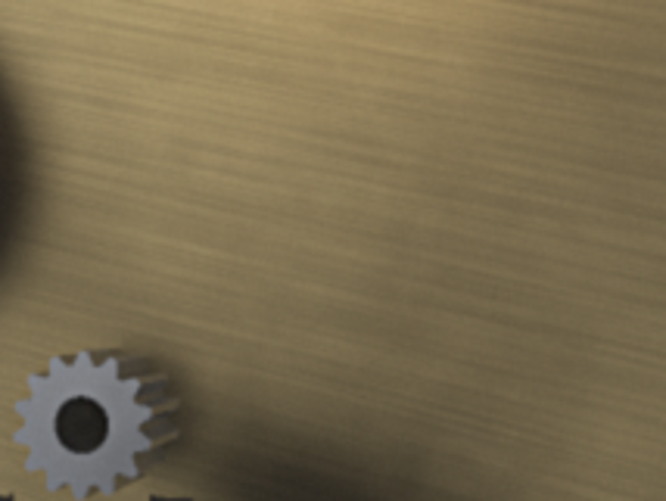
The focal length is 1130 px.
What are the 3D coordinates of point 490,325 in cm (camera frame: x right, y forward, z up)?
(2.6, 20.0, -1.3)

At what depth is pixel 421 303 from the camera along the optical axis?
20.1 cm

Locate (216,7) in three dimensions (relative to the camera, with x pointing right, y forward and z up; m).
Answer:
(-0.022, 0.208, 0.045)

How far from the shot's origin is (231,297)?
0.671 feet

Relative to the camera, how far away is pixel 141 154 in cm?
20.8

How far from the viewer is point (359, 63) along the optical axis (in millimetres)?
204

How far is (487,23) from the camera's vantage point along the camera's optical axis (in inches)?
7.98

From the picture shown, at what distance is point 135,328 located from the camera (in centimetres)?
20.6

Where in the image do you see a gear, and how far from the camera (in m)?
(76, 434), 0.195 m

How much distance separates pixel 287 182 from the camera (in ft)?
0.671

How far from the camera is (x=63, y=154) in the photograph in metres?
0.209
